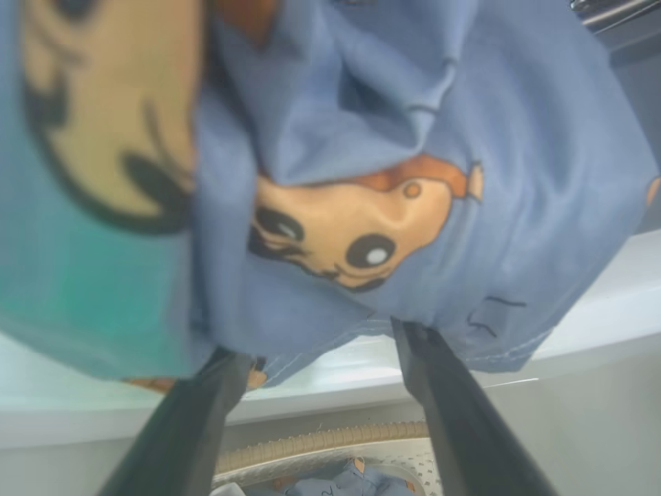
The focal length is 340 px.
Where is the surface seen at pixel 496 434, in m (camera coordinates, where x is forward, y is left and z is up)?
(0.058, -0.030, -0.034)

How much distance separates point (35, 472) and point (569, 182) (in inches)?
16.44

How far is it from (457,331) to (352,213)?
5.1 cm

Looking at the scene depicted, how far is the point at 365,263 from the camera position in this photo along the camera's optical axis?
6.7cm

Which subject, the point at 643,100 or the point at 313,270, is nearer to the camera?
the point at 313,270

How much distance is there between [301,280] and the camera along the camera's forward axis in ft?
0.24

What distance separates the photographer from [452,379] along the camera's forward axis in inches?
2.77

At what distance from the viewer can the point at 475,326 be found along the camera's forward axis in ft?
0.29

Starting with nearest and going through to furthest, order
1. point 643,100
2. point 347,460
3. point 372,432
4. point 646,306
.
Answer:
point 643,100
point 646,306
point 372,432
point 347,460

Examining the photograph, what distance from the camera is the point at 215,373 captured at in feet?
0.25

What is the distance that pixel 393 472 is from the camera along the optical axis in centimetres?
30.3

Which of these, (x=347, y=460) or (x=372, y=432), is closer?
(x=372, y=432)

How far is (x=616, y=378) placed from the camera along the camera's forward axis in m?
0.46

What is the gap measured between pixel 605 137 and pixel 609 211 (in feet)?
0.06

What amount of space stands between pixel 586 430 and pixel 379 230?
51.7 centimetres

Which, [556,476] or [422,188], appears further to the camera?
[556,476]

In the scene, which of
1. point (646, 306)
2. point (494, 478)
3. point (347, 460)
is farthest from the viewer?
point (347, 460)

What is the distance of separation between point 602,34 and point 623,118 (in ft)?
0.23

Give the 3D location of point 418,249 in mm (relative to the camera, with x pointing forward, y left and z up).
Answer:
(69, -18, 0)

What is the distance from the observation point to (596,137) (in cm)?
7.7

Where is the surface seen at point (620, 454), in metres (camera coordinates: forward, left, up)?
(0.395, -0.367, -0.261)

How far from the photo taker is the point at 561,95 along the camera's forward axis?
0.08 meters

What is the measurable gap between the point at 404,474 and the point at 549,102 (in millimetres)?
337
